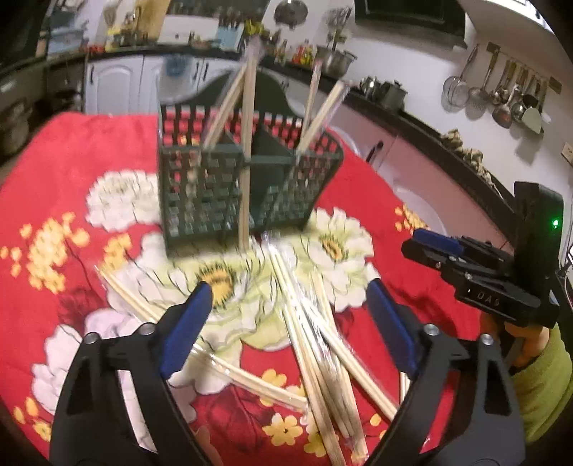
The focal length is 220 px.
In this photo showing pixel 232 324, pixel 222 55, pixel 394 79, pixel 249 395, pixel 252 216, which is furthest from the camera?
pixel 222 55

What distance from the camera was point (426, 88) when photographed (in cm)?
81.4

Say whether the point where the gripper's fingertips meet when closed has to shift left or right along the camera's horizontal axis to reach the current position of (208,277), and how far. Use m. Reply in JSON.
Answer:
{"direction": "left", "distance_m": 0.066}

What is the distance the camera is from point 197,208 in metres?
0.17

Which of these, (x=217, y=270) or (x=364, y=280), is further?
(x=364, y=280)

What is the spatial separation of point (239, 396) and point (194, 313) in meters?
0.09

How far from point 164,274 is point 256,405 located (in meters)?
0.13

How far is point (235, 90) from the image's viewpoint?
16.6 cm

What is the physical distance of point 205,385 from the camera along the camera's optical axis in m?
0.12

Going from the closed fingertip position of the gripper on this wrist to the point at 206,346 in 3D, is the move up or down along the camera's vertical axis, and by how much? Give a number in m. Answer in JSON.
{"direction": "down", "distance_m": 0.053}

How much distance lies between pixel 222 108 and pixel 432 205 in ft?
1.59

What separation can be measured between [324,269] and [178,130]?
0.21 m

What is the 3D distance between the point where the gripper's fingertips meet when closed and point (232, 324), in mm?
66

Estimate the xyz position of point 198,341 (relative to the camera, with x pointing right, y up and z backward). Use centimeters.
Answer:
(-6.6, -8.5, -14.0)

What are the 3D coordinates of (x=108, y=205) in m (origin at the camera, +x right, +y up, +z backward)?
(-0.202, 0.026, -0.190)

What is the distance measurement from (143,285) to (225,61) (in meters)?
1.51

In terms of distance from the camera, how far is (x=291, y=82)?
37.47 inches

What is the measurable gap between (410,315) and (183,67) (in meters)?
1.57

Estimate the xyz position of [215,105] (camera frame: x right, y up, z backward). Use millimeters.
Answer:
(-66, 114, -175)

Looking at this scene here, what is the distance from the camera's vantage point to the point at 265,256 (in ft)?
0.74

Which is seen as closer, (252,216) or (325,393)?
(325,393)

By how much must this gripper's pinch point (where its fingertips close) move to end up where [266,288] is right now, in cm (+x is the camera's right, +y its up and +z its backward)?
(-1.8, -2.0, -6.4)

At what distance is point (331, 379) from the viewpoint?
0.488ft

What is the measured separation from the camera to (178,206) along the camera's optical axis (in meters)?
0.16

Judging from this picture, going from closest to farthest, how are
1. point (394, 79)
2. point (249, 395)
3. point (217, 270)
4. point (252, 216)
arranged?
point (249, 395) < point (217, 270) < point (252, 216) < point (394, 79)

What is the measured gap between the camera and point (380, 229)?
33.0 cm

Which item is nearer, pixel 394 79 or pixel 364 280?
pixel 364 280
